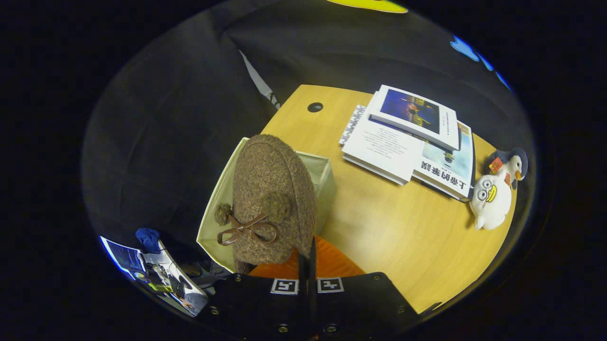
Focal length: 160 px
Can you measure the wooden table at x=393, y=227 to the spot at pixel x=323, y=291?
Answer: 328 millimetres
From the camera, how far is the wooden table at x=393, y=227?
Answer: 311 millimetres
Depth to the spot at pixel x=369, y=148, please.
Answer: 324 millimetres
Could you check if the spot at pixel x=379, y=192 is closer to the camera than 230 millimetres? Answer yes or no.
Answer: No
Quick one: depth of the spot at pixel x=353, y=271?
Answer: 78 millimetres
Does the camera see the spot at pixel x=387, y=166 at a greater distance than the spot at pixel x=270, y=93? Answer yes or no.
Answer: No
So how far away from us is the spot at pixel x=297, y=111 in this picture?
Answer: 528 millimetres
